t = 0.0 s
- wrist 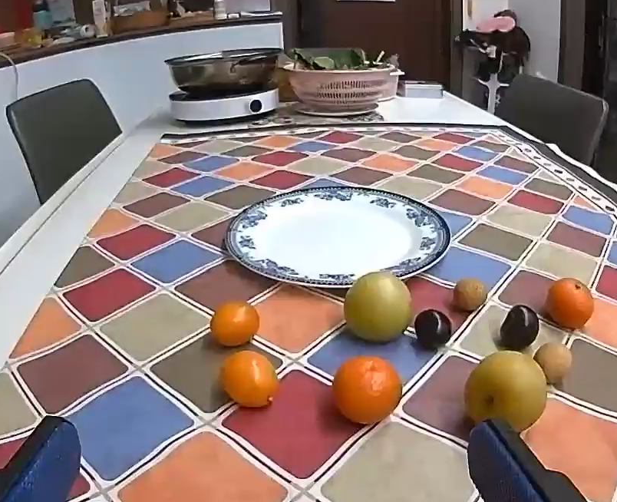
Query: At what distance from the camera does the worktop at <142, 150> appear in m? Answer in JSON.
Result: {"estimate_m": 0.832}
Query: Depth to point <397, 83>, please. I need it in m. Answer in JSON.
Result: {"estimate_m": 1.227}
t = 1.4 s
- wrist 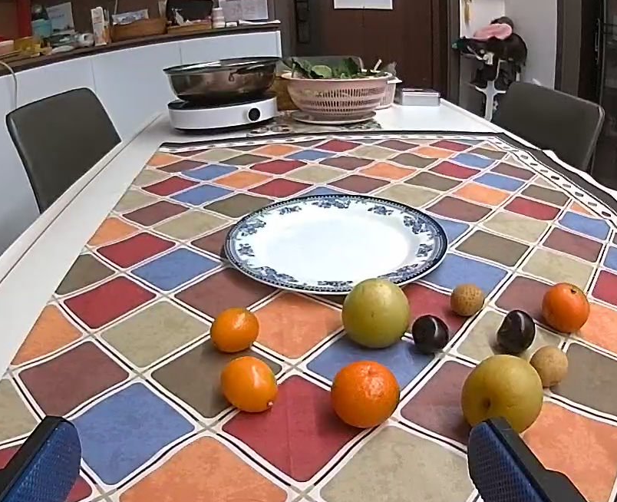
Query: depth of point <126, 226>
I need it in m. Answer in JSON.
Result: {"estimate_m": 0.548}
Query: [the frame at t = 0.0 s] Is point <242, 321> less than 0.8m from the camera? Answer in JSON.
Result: {"estimate": true}
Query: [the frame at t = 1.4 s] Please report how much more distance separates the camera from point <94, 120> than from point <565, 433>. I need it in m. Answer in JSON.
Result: {"estimate_m": 0.848}
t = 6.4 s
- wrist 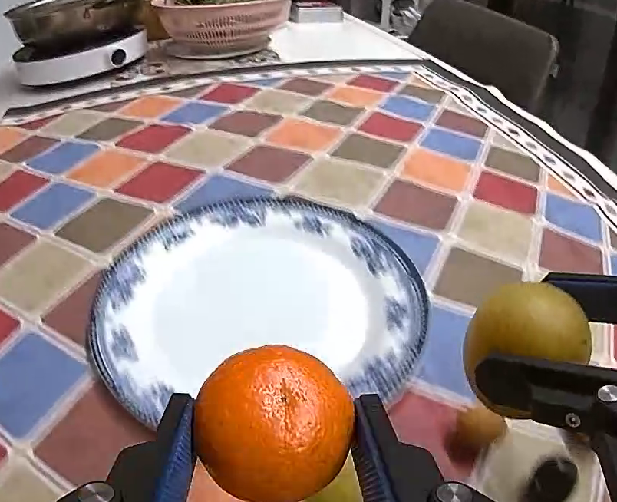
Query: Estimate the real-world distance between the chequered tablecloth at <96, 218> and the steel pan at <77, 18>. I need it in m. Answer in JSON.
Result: {"estimate_m": 0.450}
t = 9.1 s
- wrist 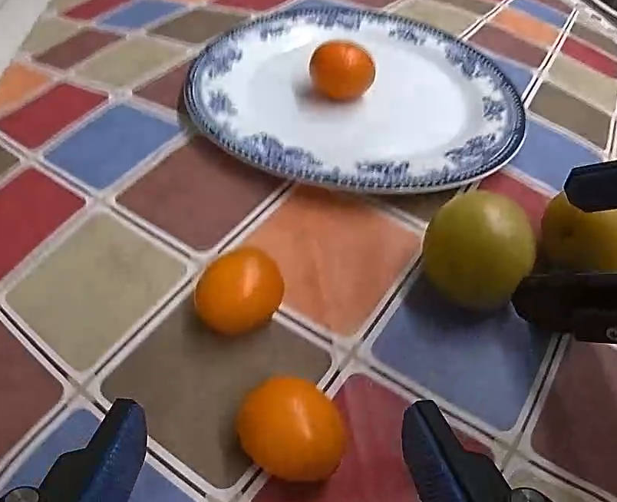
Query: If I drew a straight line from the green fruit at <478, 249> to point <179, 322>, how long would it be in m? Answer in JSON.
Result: {"estimate_m": 0.123}
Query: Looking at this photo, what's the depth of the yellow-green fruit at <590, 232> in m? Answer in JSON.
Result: {"estimate_m": 0.181}
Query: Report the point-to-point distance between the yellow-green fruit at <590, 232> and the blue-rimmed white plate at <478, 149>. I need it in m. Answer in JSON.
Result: {"estimate_m": 0.089}
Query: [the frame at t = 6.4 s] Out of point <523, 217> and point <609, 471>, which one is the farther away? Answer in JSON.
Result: {"estimate": "point <523, 217>"}
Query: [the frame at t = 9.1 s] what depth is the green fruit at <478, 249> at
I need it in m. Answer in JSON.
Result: {"estimate_m": 0.173}
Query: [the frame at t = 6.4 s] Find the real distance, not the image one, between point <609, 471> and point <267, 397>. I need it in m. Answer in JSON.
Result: {"estimate_m": 0.088}
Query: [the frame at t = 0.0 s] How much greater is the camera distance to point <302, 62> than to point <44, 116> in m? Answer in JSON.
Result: {"estimate_m": 0.144}
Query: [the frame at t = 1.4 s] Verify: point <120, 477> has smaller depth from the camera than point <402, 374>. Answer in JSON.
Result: {"estimate": true}
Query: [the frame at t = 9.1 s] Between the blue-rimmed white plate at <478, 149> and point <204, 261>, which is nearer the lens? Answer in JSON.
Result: {"estimate": "point <204, 261>"}
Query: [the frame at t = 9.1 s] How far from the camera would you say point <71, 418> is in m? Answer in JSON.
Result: {"estimate_m": 0.158}
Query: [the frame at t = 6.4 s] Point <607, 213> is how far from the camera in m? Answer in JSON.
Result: {"estimate_m": 0.435}
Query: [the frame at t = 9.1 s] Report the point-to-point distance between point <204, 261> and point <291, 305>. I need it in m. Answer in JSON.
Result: {"estimate_m": 0.045}
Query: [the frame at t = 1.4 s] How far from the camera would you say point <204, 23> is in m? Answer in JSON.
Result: {"estimate_m": 2.049}
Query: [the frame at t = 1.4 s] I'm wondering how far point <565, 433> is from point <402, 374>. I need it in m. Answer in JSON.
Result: {"estimate_m": 0.118}
